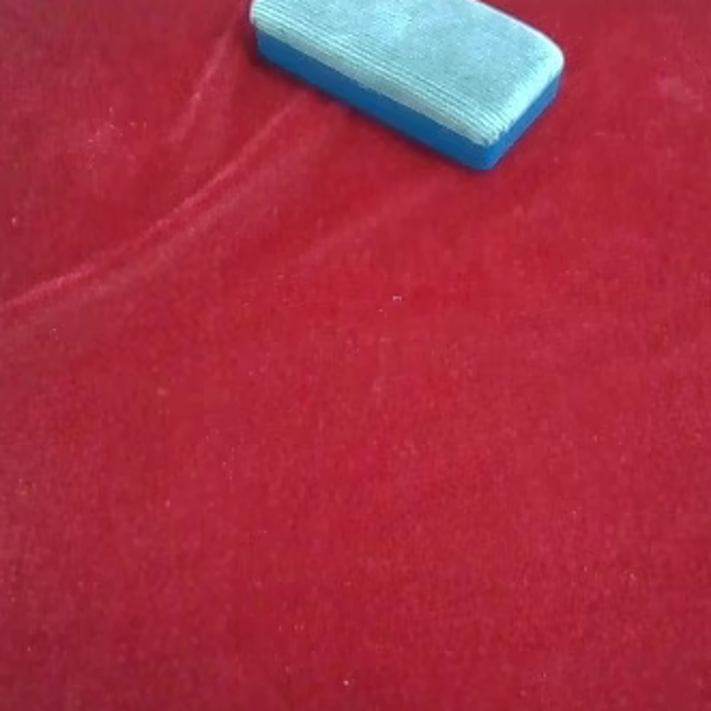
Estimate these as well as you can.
The arm's lateral step to align the jaws with the felt seen at 301,486 is 2.5 cm to the left.
To center on the eraser seen at 450,71, the arm must translate right.
The eraser seen at 450,71 lies ahead of the gripper tips, along the gripper axis, by 36.9 cm.
The felt seen at 301,486 appears at a camera distance of 39.9 cm.
